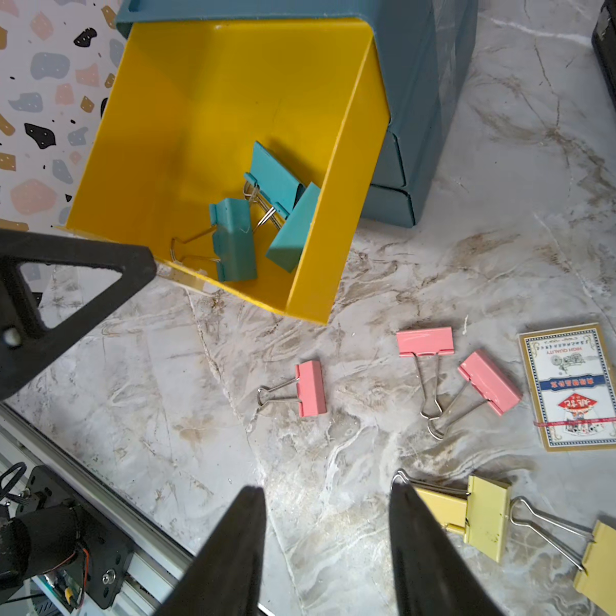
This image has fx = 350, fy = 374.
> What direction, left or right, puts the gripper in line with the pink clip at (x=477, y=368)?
Right
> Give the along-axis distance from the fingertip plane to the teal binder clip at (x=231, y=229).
6.2 in
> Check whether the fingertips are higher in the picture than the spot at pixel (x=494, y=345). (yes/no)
No
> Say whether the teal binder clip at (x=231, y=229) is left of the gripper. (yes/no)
Yes
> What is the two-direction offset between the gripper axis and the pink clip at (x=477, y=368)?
Right by 5.1 in; down by 3.7 in
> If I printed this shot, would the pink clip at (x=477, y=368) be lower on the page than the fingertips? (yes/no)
No
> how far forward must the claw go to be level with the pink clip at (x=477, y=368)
7.4 in
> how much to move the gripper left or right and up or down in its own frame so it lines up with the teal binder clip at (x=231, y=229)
Left by 2.6 in; up by 1.1 in
